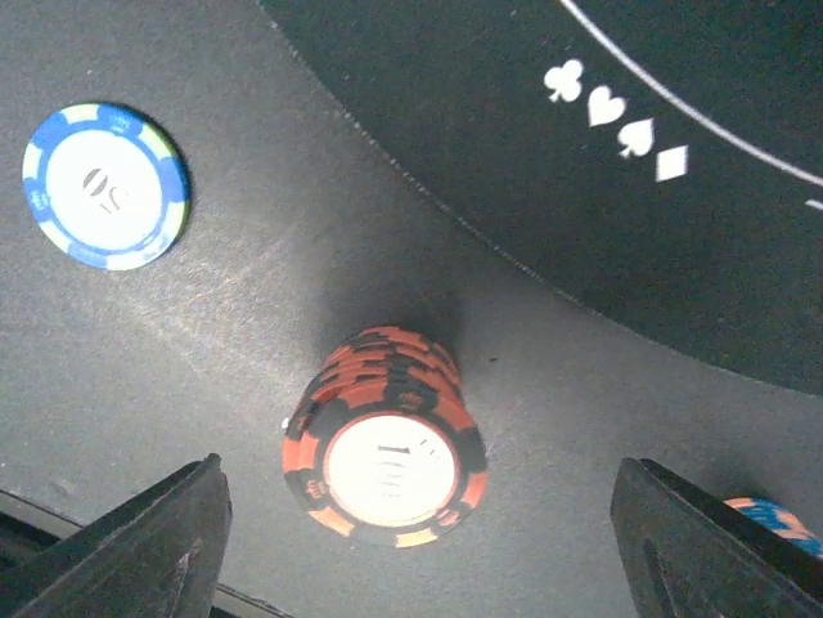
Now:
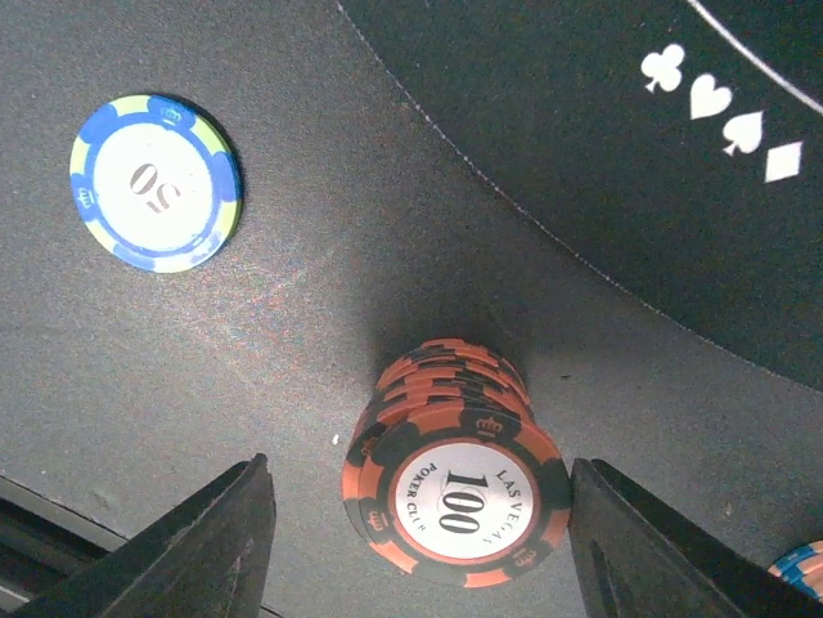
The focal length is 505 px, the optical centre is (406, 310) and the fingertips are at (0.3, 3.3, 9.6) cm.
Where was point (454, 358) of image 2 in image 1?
[387, 343]
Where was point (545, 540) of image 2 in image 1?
[465, 501]
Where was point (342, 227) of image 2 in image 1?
[284, 225]
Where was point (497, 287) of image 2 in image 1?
[427, 279]
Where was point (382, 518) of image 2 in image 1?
[319, 486]
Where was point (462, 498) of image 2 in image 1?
[389, 467]
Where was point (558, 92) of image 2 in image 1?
[473, 101]
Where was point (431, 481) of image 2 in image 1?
[361, 451]
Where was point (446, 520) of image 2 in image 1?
[377, 487]
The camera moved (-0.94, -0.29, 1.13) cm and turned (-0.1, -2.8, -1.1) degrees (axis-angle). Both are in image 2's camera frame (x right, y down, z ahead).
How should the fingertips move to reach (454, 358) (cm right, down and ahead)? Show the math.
Match in image 1: (387, 343)
Lens distortion: small
Without the rotation = (387, 343) rotated by (0.1, 2.8, 1.1) degrees = (411, 342)
Disparity in x = 411 - 454 = -43 px
Pixels from centre = 411 - 406 = 5 px
Depth = (focal length * move right - pixels from centre * move ahead) / disparity = (505 * (-0.94) - 5 * 1.13) / (-43) = (-474.7 - 5.65) / (-43) = -480.35 / (-43) = 11.2 cm
Right of the camera = (x - centre x) * depth / focal length = (454 - 406) * 11.2 / 505 = 1.1 cm
Down from the camera = (y - centre y) * depth / focal length = (358 - 310) * 11.2 / 505 = 1.1 cm
Offset = (right, down, depth) - fingertips = (1.1, 1.1, 11.2) - (0.3, 3.3, 9.6) = (0.8, -2.2, 1.6) cm
Between the fingers? no
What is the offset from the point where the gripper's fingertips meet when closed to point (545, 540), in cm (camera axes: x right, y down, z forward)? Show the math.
Match in image 1: (465, 501)
Lens distortion: small
Without the rotation = (465, 501) rotated by (0.1, 2.8, 1.1) degrees = (486, 503)
Disparity in x = 486 - 545 = -59 px
Pixels from centre = 486 - 406 = 80 px
Depth = (focal length * move right - pixels from centre * move ahead) / disparity = (505 * (-0.94) - 80 * 1.13) / (-59) = (-474.7 - 90.4) / (-59) = -565.1 / (-59) = 9.6 cm
Right of the camera = (x - centre x) * depth / focal length = (545 - 406) * 9.6 / 505 = 2.6 cm
Down from the camera = (y - centre y) * depth / focal length = (540 - 310) * 9.6 / 505 = 4.4 cm
Offset = (right, down, depth) - fingertips = (2.6, 4.4, 9.6) - (0.3, 3.3, 9.6) = (2.3, 1.1, 0.0) cm
Between the fingers? maybe
